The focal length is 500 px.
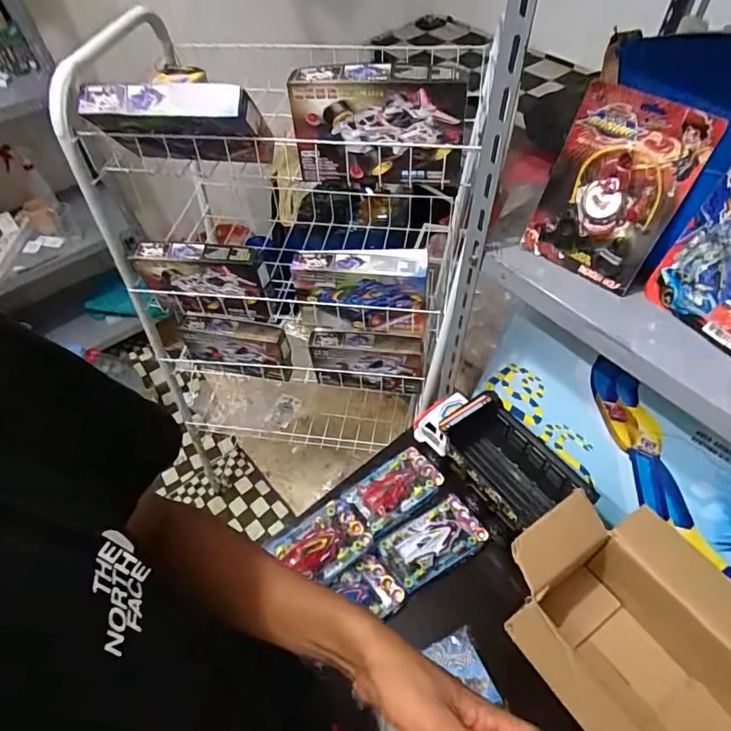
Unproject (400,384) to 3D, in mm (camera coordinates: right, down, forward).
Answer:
(77, 41, 1088)

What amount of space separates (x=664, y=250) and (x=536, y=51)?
65.85 inches

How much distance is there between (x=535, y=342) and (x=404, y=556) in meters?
0.448

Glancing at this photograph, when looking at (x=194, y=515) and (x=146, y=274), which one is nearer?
(x=194, y=515)

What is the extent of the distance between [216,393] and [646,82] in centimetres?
126.6

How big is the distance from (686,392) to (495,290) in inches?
35.07

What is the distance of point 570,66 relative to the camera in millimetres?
1898

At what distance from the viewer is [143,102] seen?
67.7 cm

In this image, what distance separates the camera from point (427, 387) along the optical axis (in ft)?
3.477

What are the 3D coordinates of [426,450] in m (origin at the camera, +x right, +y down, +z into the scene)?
(0.115, 0.161, 0.945)

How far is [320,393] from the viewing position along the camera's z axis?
1.999m

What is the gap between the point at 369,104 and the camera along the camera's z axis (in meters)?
0.662

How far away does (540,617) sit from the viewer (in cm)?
65.0

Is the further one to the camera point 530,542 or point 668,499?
point 668,499

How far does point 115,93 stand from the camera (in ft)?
2.214

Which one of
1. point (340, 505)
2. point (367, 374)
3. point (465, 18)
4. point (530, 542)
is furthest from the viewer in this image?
point (465, 18)

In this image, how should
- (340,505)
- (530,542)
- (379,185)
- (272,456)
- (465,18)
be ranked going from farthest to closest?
(465,18)
(272,456)
(340,505)
(379,185)
(530,542)

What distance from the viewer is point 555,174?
655 mm

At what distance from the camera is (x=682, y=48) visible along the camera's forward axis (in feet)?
1.750

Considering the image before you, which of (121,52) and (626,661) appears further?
(121,52)

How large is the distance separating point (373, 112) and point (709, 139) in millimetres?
392

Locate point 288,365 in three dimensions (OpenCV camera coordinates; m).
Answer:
(-0.168, -0.001, 1.099)
